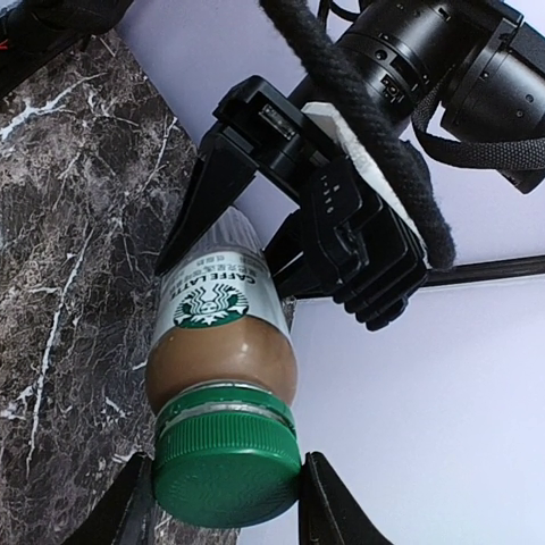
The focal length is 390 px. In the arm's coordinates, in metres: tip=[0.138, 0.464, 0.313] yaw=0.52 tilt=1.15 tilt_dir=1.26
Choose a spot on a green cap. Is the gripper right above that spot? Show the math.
Green cap: pixel (228, 464)
Spot straight below the gripper: (227, 471)
Offset right in the image ≈ -0.010 m
Offset up in the image ≈ 0.006 m
Image right, in the arm's axes = (cos(yaw), sin(yaw)) = (cos(0.52), sin(0.52)) = (0.868, 0.497)
Image up, in the arm's axes = (-sin(yaw), cos(yaw)) = (-0.497, 0.868)
Move = offset right * image right + offset up * image up = -0.010 * (0.868, 0.497) + 0.006 * (-0.497, 0.868) = (-0.012, 0.000) m
New position = tip + move = (0.138, 0.464) + (-0.012, 0.000) = (0.126, 0.464) m
Length of the move = sqrt((-0.012)^2 + 0.000^2) = 0.012 m
Lined up (within 0.02 m)? 0.012 < 0.02, so yes
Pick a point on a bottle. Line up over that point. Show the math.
Bottle: pixel (220, 363)
Spot straight below the gripper: (227, 471)
Offset right in the image ≈ 0.005 m
Offset up in the image ≈ 0.029 m
Image right, in the arm's axes = (cos(yaw), sin(yaw)) = (cos(0.52), sin(0.52)) = (0.868, 0.497)
Image up, in the arm's axes = (-sin(yaw), cos(yaw)) = (-0.497, 0.868)
Move = offset right * image right + offset up * image up = 0.005 * (0.868, 0.497) + 0.029 * (-0.497, 0.868) = (-0.010, 0.028) m
New position = tip + move = (0.138, 0.464) + (-0.010, 0.028) = (0.128, 0.492) m
Length of the move = sqrt((-0.010)^2 + 0.028^2) = 0.030 m
Lined up before the move (within 0.02 m)? 0.030 >= 0.02, so no
